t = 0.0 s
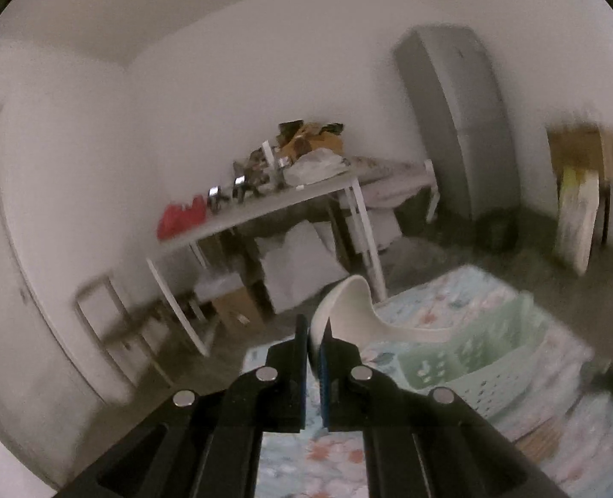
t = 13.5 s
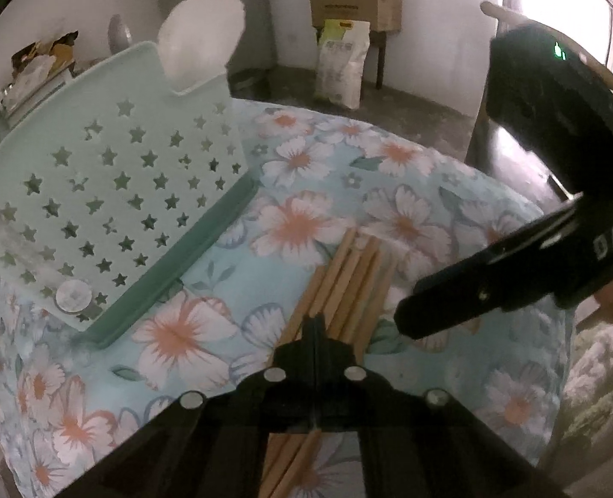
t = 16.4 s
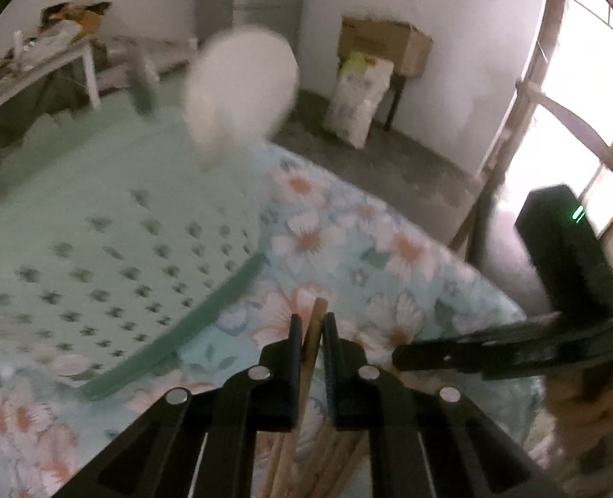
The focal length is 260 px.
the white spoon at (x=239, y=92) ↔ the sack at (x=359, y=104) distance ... 131 cm.
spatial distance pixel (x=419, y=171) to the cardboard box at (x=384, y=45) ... 75 cm.
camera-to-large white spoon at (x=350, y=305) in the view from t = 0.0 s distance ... 15 cm.
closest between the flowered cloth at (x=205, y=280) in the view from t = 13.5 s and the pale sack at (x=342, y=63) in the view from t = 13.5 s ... The flowered cloth.
